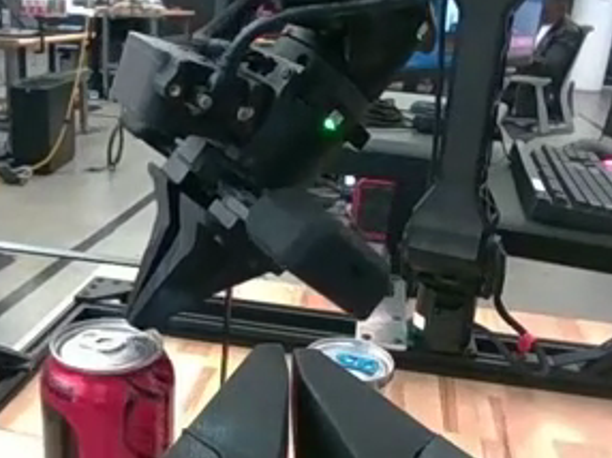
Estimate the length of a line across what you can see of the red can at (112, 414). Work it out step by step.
Physical size ≈ 6.0 cm
Endpoints: (46, 419), (170, 411)
Size in pixels = √((170 − 46)² + (419 − 411)²) = 124 px
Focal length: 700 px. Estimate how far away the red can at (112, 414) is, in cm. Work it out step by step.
Distance from the camera = focal length × physical size ÷ size in pixels = 700 × 6.0 ÷ 124 = 33.9 cm
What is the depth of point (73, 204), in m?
3.829
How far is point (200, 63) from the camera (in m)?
0.279
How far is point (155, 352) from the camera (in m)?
0.339
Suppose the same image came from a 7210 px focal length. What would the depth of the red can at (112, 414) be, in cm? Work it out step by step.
Distance from the camera = focal length × physical size ÷ size in pixels = 7210 × 6.0 ÷ 124 = 348.9 cm
